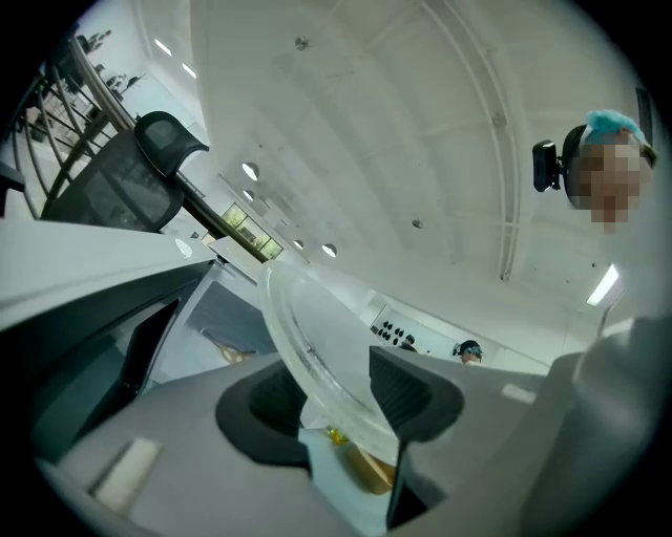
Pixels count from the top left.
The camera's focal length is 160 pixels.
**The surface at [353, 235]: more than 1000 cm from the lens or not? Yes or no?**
no

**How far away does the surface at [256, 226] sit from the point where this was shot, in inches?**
roughly 226.8 in

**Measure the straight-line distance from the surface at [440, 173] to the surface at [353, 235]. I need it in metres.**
roughly 3.093 m

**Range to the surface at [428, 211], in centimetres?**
roughly 274.5 cm

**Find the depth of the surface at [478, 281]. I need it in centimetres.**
roughly 265.0 cm

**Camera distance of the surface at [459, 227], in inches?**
roughly 98.3 in

